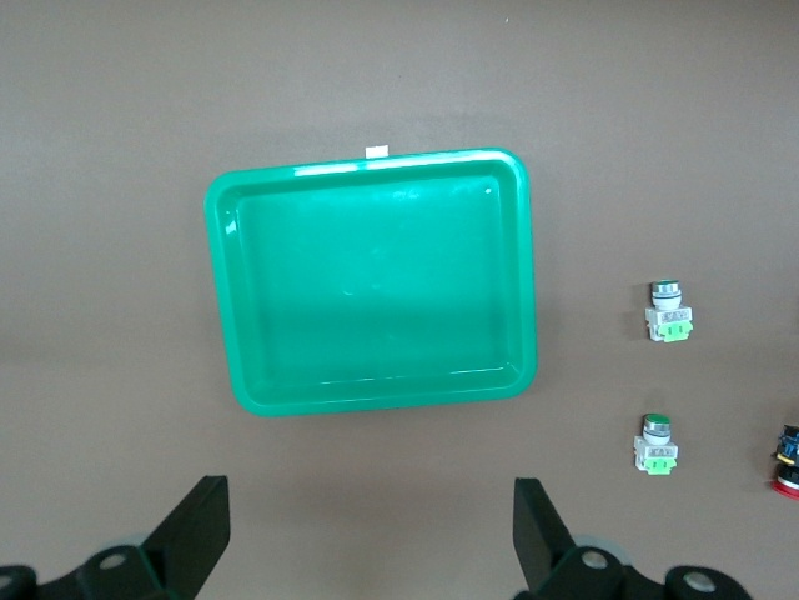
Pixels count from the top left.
shift to point the gripper at the green tray near (372, 275): 0.024 m left and 0.062 m up.
the green tray near (372, 275) distance along gripper axis: 0.378 m.
